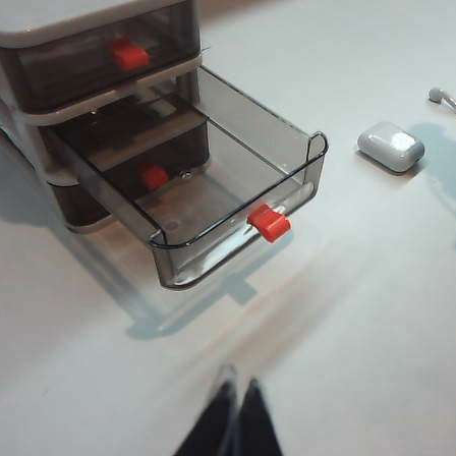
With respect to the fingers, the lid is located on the left.
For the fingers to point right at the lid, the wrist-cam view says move up.
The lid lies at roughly 25.6 cm from the camera.
